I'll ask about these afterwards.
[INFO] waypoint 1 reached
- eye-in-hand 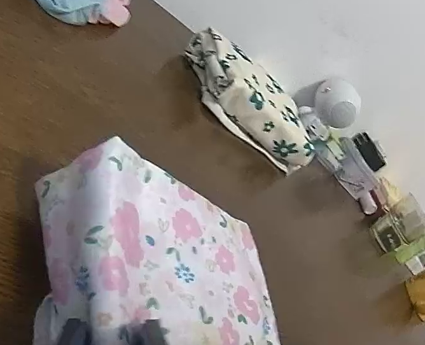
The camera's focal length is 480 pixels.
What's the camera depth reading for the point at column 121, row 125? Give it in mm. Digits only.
352
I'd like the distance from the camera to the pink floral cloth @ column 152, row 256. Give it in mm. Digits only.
192
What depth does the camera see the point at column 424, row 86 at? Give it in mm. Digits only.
880
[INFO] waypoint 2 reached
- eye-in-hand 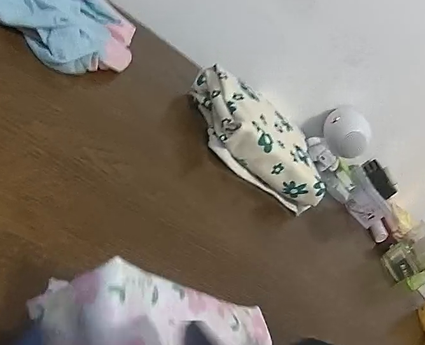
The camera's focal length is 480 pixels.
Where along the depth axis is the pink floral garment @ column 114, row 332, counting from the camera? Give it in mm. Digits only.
149
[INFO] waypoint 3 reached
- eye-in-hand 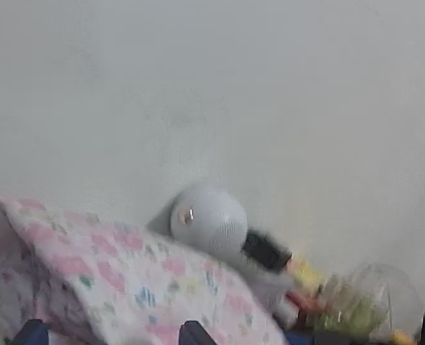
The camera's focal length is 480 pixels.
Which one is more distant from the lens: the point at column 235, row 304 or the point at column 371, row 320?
point at column 371, row 320
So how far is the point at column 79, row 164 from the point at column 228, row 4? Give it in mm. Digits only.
223
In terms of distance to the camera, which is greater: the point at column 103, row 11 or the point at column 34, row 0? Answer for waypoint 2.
point at column 103, row 11
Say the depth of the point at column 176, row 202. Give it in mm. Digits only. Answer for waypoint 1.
228
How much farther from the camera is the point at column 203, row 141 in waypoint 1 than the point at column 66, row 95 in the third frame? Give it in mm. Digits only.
72
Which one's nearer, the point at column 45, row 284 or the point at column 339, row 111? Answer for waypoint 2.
point at column 45, row 284
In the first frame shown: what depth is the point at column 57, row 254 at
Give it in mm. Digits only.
181
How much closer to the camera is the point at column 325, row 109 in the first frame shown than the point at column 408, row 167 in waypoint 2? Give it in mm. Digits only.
137
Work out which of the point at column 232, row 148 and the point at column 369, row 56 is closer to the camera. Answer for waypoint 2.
point at column 232, row 148
